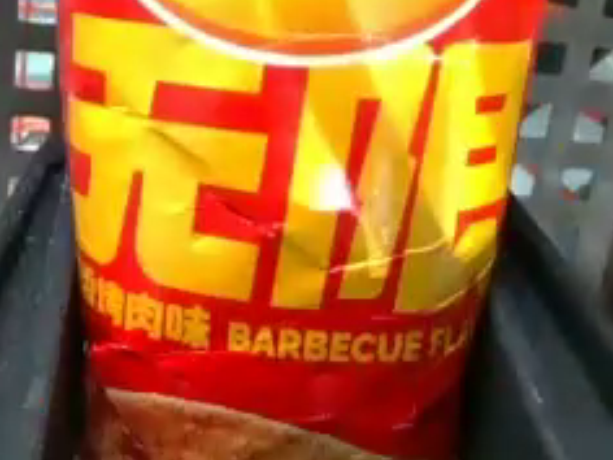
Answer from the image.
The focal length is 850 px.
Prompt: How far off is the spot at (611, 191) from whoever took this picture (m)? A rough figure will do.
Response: approximately 0.16 m

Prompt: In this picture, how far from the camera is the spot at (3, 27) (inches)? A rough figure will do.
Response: approximately 5 in

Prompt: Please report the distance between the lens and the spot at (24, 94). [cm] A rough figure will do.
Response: approximately 14 cm

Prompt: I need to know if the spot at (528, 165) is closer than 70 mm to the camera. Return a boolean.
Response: false

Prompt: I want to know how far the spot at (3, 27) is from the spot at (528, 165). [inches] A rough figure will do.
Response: approximately 4 in

